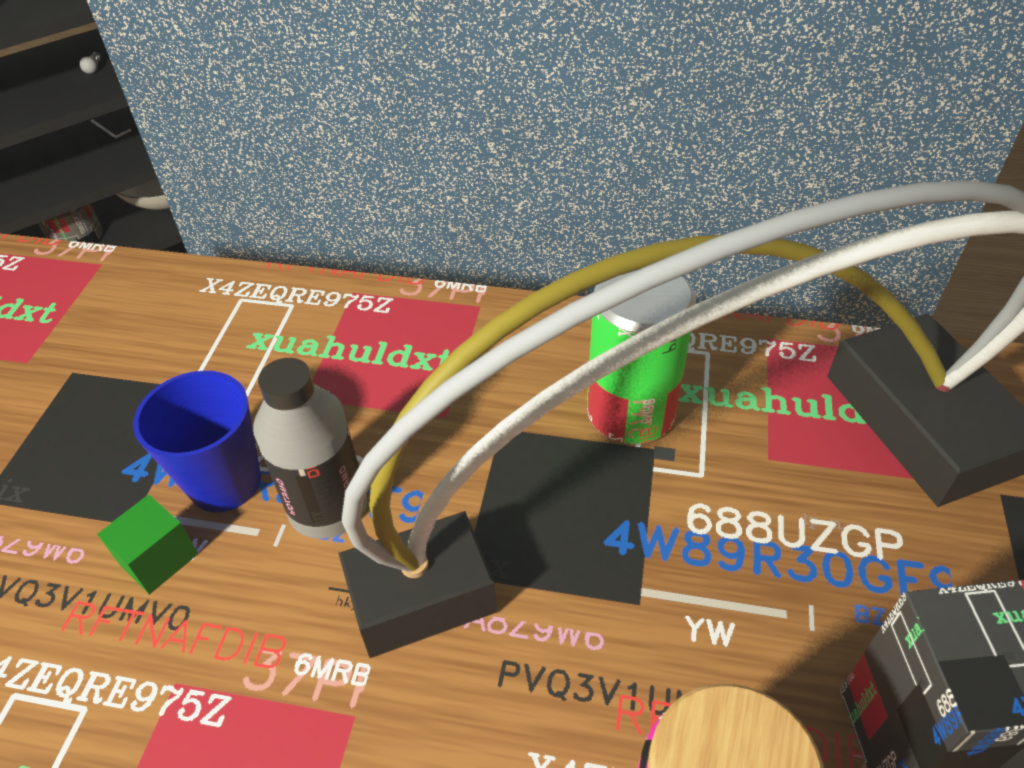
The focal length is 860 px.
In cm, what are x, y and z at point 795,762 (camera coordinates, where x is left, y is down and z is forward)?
(-11.5, 15.3, 34.8)

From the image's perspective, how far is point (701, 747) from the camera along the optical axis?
0.352 meters

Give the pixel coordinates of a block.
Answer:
(148, 543)

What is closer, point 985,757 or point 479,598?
point 985,757

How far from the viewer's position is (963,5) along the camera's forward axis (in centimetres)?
75.5

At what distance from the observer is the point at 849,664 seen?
0.512m

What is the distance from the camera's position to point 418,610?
50.0cm

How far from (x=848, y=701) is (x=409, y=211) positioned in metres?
0.749

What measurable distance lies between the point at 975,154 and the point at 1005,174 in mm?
1403

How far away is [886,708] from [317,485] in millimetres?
344

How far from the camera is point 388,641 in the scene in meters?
0.514

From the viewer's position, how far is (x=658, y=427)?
0.612 metres

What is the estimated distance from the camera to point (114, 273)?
76.7 cm

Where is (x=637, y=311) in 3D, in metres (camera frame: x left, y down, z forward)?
(-0.079, -0.046, 0.542)

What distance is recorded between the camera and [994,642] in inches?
15.48

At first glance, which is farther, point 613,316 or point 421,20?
point 421,20

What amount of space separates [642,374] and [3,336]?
1.752 ft

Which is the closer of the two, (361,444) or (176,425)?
(176,425)

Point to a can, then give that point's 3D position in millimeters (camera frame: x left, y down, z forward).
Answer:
(649, 379), at (-91, -3, 568)
